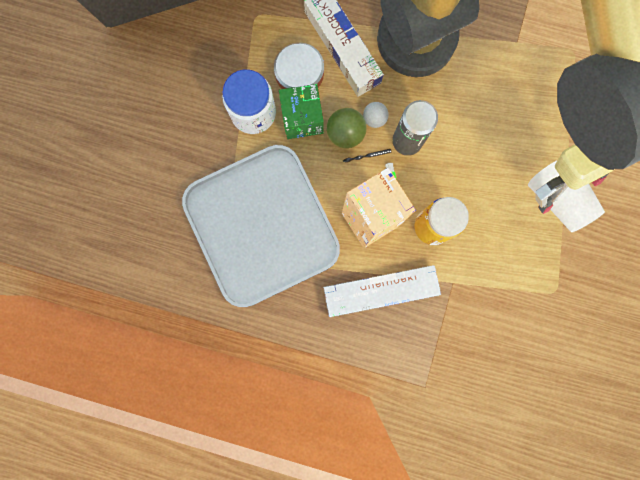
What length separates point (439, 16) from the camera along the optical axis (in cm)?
83.8

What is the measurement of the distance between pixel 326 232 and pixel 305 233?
35mm

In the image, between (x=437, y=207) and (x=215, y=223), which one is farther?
(x=215, y=223)

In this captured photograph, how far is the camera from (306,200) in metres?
0.969

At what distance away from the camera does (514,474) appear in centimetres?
165.1

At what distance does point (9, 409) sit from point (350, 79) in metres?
1.416

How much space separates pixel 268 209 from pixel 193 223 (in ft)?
0.416

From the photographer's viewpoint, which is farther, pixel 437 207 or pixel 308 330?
pixel 308 330

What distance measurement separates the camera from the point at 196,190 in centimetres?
97.1

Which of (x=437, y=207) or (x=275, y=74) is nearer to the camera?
(x=437, y=207)

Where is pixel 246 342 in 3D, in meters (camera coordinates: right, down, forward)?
(-0.217, 0.303, 1.690)

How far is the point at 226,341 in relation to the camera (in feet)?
5.545

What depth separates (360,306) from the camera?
36.05 inches

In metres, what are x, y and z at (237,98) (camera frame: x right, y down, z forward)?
(-0.128, -0.219, 0.884)

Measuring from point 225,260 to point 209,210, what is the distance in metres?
0.089

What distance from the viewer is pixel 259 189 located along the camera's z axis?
0.971 m

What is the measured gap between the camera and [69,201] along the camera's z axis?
97.3 centimetres
